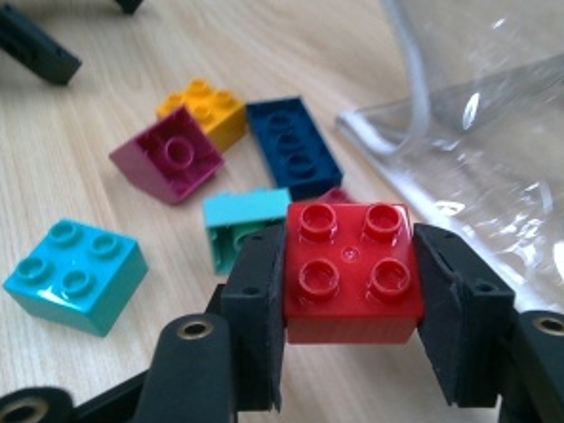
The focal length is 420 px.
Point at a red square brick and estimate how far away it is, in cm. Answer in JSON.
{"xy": [351, 273], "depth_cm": 9.7}
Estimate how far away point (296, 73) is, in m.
0.265
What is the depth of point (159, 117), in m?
0.199
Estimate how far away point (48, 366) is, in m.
0.138
